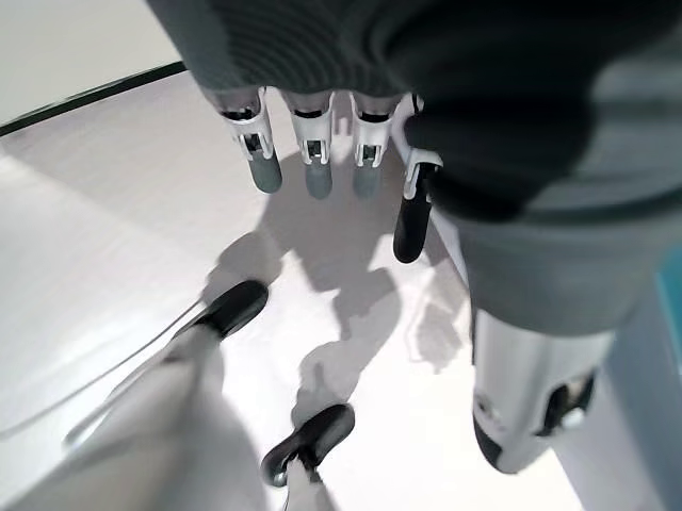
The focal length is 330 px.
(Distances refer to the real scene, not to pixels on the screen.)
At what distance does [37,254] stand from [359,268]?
0.59m

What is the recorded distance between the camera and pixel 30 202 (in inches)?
21.90

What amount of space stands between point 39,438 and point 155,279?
305 mm

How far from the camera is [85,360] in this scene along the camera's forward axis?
0.56 m

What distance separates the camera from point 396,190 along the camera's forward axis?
73.5 centimetres

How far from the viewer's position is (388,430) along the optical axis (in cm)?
74.6

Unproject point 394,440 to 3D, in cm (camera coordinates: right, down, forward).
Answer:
(13.8, 36.4, 75.1)

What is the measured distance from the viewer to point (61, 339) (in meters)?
0.55

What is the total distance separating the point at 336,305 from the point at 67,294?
49.0 cm

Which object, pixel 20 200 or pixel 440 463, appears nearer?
pixel 20 200

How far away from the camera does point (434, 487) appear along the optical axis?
781mm

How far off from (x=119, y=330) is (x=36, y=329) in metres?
0.12

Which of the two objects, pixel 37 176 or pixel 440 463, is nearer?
pixel 37 176

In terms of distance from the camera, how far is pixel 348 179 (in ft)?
2.31

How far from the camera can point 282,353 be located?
679 mm

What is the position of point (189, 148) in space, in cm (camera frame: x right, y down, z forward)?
(-28.3, -26.0, 63.3)

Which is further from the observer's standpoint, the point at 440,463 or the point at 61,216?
the point at 440,463

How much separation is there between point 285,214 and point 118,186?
0.30m

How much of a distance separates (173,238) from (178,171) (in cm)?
12.9

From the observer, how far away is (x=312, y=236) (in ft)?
2.27

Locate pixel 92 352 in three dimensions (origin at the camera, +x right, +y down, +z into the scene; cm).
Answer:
(-41.8, 12.1, 56.4)
